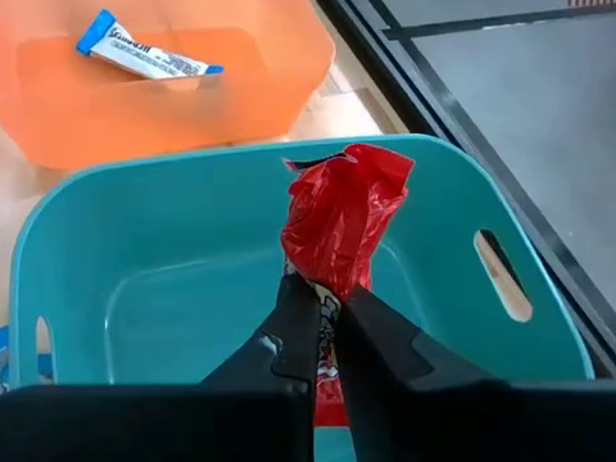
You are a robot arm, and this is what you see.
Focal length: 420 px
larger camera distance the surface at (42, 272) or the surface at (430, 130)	the surface at (430, 130)
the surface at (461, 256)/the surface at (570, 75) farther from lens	the surface at (570, 75)
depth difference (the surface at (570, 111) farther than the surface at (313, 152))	1.641 meters
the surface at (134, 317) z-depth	0.204 meters
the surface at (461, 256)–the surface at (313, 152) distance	0.097 meters
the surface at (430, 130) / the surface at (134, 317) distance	0.234 meters
